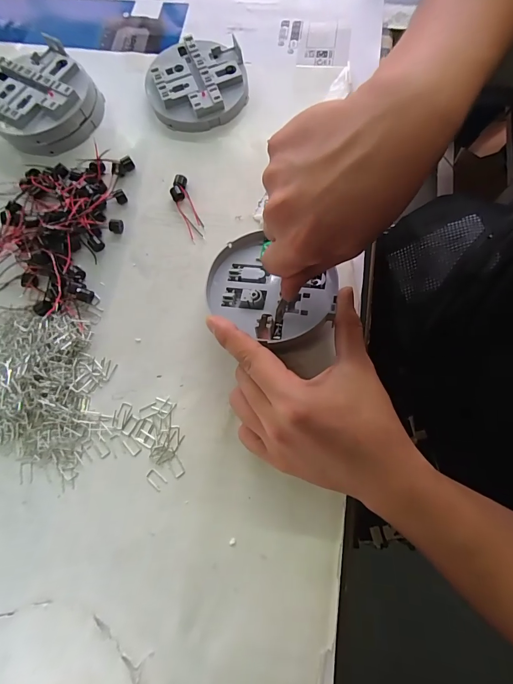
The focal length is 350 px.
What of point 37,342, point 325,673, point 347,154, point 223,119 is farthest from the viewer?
point 223,119

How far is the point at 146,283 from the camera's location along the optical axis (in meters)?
0.315

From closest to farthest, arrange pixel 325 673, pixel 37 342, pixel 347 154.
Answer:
pixel 347 154 → pixel 325 673 → pixel 37 342

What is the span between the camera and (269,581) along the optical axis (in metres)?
0.263

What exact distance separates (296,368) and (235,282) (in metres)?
0.088

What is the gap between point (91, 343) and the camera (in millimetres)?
308

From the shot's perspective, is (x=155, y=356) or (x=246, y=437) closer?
(x=246, y=437)

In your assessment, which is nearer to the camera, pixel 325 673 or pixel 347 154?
pixel 347 154

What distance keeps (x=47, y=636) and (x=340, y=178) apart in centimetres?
35.6

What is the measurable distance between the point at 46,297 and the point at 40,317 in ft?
0.062

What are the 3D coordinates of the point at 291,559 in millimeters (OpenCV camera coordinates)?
(26, 153, 265)

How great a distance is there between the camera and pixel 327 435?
21.8cm

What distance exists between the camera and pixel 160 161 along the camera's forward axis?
1.098ft

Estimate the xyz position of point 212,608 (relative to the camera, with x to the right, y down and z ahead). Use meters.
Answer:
(-0.029, 0.182, 0.264)

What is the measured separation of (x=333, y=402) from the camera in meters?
0.219

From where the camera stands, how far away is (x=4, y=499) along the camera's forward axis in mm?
294

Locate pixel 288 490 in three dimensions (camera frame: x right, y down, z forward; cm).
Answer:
(2.5, 10.9, 27.1)

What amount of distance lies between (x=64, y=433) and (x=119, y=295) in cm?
11.9

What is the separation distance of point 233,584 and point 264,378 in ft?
0.501

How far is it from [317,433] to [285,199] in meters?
0.142

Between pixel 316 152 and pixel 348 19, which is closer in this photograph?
pixel 316 152

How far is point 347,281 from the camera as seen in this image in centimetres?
29.0

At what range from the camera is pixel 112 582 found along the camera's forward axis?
0.274 metres
